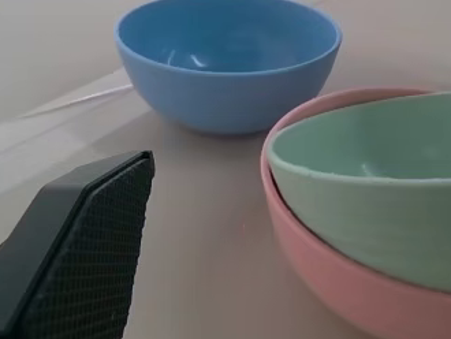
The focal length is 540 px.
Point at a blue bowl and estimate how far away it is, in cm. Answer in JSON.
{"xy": [220, 62], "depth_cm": 40.5}
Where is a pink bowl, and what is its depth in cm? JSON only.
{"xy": [412, 316], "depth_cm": 16.9}
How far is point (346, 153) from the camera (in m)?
0.256
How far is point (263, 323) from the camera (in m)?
0.217
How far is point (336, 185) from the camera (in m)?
0.162
